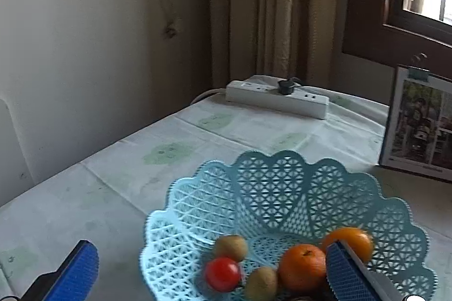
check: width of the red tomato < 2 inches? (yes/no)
yes
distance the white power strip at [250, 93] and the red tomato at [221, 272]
14.7 inches
